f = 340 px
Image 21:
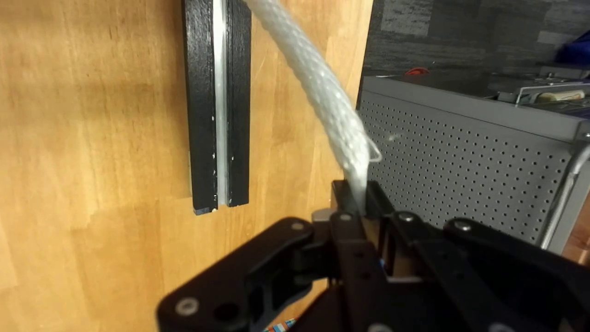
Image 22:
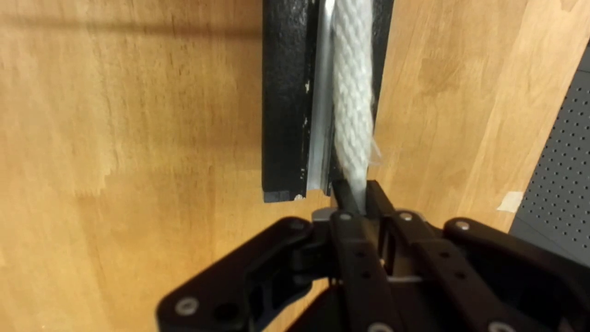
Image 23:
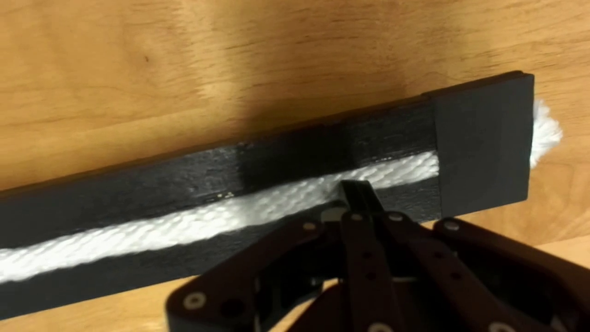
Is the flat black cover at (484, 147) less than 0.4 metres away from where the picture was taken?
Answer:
Yes.
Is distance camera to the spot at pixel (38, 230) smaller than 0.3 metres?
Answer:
Yes.
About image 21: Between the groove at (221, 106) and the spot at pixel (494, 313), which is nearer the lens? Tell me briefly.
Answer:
The spot at pixel (494, 313) is closest.
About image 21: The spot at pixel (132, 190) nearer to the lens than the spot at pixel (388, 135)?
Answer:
Yes.
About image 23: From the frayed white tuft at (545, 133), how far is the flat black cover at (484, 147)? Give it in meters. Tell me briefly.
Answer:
Around 0.034 metres.
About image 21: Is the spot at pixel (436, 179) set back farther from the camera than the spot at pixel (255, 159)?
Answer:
Yes.
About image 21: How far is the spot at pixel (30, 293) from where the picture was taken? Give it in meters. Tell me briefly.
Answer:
0.391 metres or so.
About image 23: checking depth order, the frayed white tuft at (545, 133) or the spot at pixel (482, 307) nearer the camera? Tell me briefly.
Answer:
That would be the spot at pixel (482, 307).
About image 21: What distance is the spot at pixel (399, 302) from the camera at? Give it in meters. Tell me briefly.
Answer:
Estimated at 0.076 metres.
